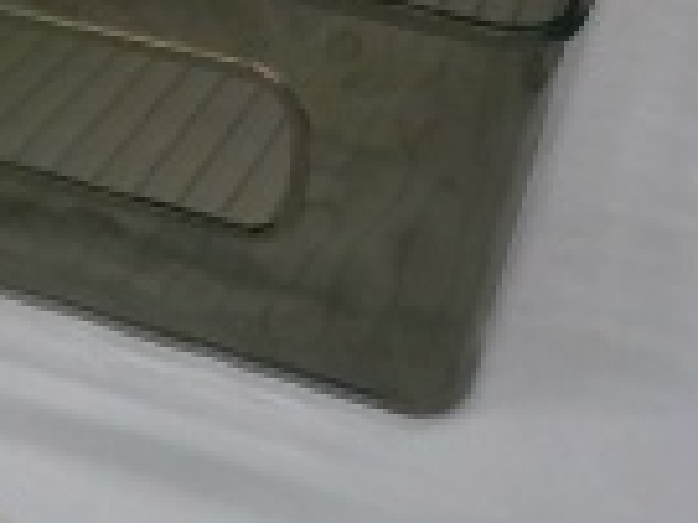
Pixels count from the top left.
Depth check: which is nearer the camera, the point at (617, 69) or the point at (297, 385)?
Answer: the point at (297, 385)
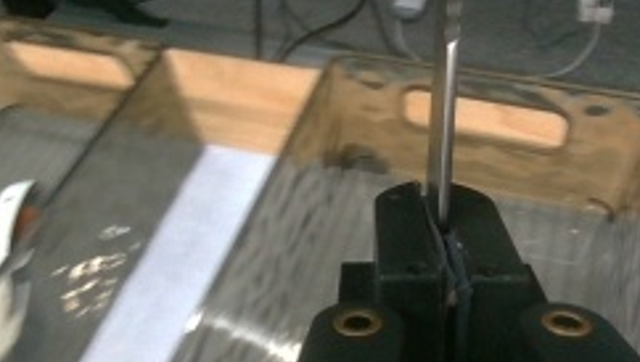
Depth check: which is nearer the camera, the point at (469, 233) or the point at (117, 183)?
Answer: the point at (469, 233)
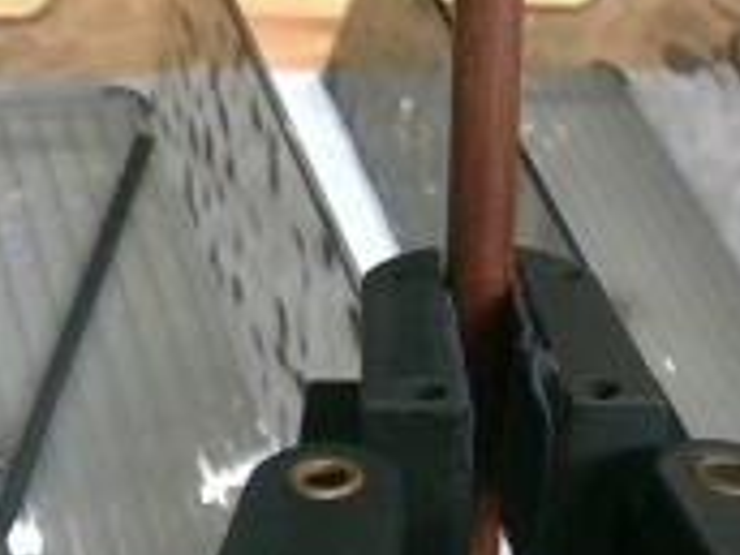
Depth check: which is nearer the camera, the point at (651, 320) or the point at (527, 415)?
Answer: the point at (527, 415)
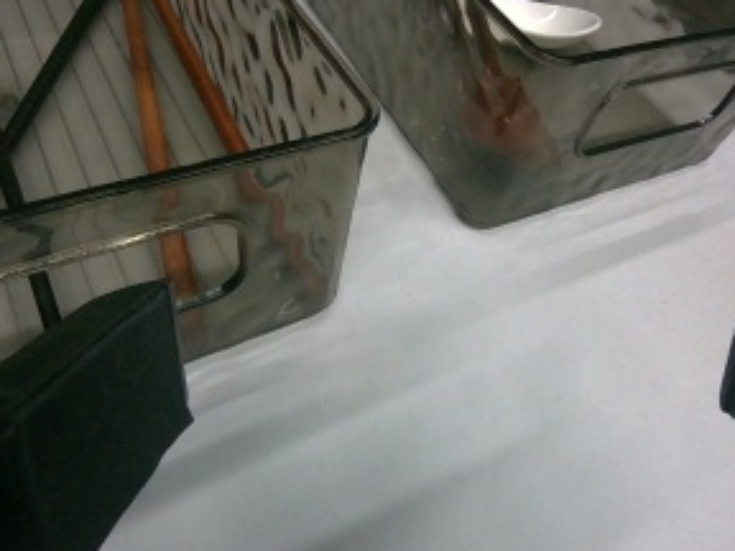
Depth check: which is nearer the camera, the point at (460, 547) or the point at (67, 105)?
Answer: the point at (460, 547)
